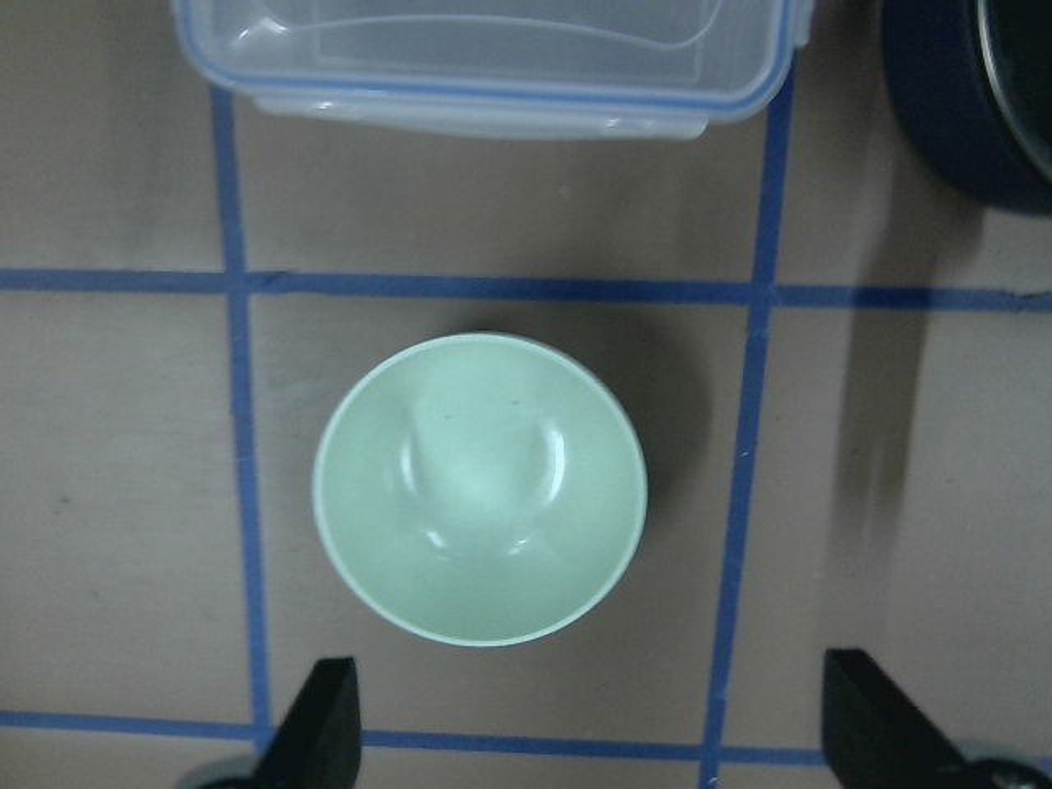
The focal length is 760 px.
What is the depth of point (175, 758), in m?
0.410
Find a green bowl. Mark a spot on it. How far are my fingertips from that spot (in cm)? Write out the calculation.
Where the fingertips would meet: pixel (586, 671), depth ≈ 16.0 cm
Green bowl: pixel (480, 472), depth ≈ 35.6 cm
Ahead = object depth - fingertip depth = 35.6 - 16.0 = 19.6 cm
Right of the fingertips ≈ -3.4 cm
Down from the fingertips ≈ -2.3 cm
Distance = √(ahead² + right² + down²) = √(19.6² + (-3.4)² + (-2.3)²) = 20.0 cm
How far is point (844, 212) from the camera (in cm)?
32.7
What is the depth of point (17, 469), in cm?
37.2
